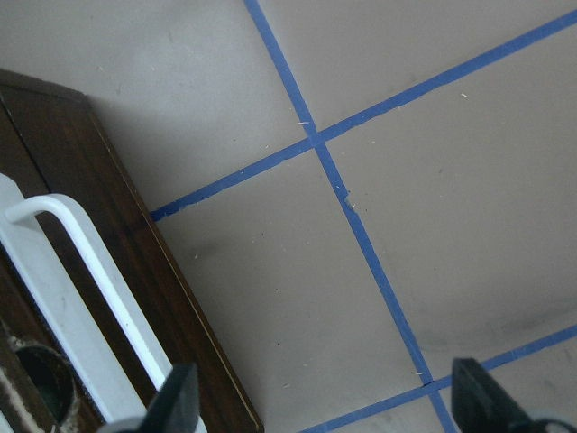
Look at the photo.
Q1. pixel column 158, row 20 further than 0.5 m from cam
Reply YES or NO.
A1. NO

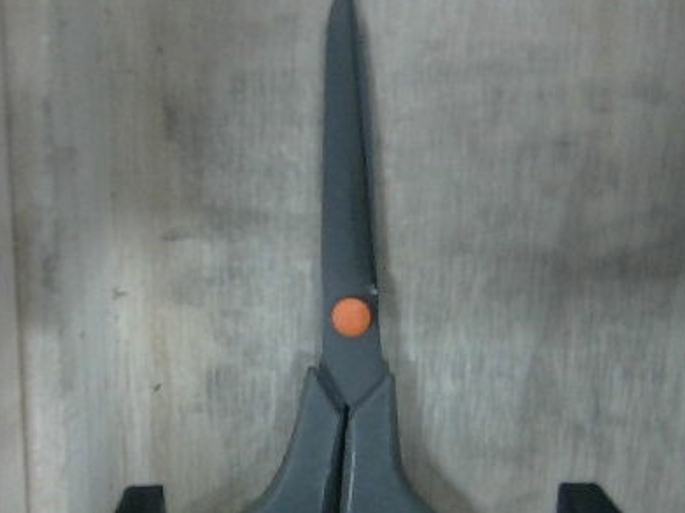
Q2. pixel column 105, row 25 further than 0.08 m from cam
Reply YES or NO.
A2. YES

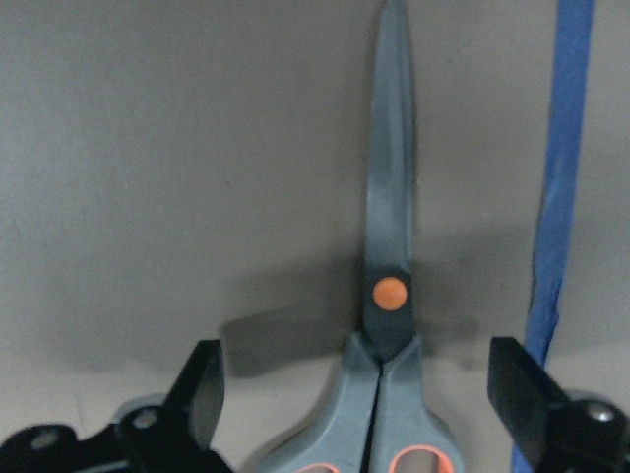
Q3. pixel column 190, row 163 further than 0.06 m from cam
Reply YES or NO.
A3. YES

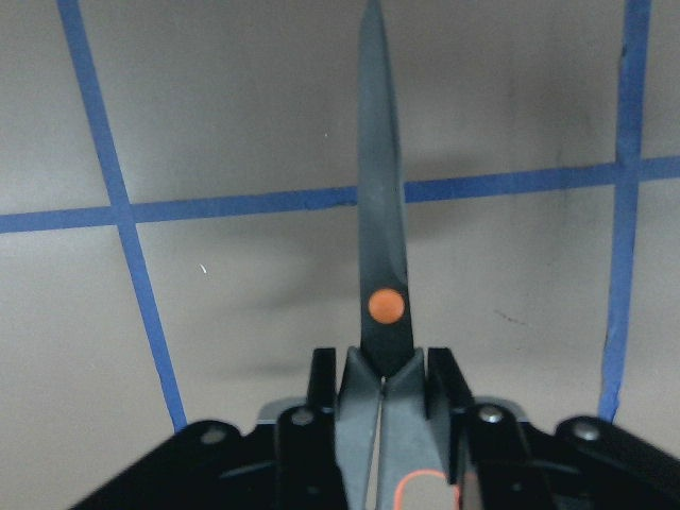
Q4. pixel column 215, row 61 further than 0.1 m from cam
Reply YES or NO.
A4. YES

